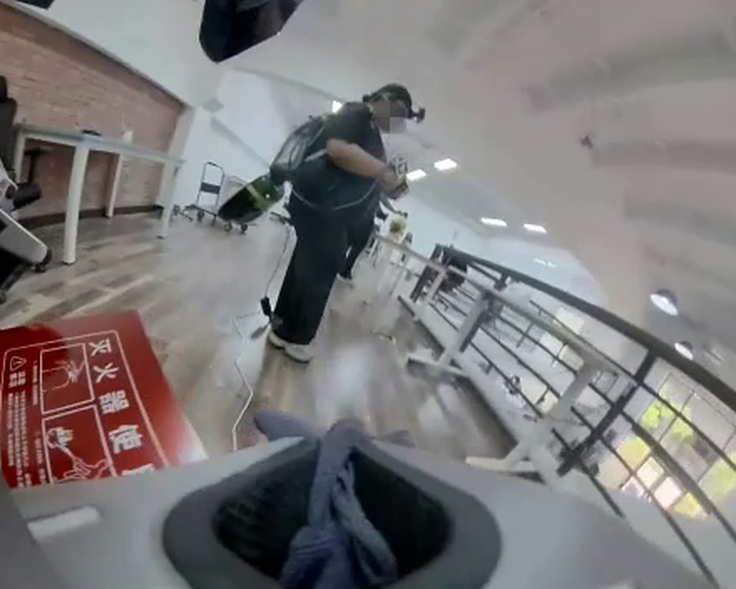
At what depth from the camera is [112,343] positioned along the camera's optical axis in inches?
7.22

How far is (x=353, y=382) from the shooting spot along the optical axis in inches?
49.36

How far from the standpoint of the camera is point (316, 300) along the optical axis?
1.19 m

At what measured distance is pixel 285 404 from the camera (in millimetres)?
916

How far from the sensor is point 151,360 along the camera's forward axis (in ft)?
0.64

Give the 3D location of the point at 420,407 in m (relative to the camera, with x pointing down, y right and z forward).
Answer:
(0.600, 0.293, 1.276)

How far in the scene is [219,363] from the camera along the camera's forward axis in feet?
3.12

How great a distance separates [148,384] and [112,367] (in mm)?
43

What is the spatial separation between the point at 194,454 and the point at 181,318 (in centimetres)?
126.9

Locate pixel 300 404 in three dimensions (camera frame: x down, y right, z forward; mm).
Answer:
(452, -274, 955)

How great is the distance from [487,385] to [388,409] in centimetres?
97.1

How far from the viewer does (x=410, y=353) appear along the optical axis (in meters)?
1.84

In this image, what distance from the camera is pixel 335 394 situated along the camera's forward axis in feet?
3.63

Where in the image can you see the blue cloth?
(322,564)

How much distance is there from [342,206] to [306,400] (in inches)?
32.14
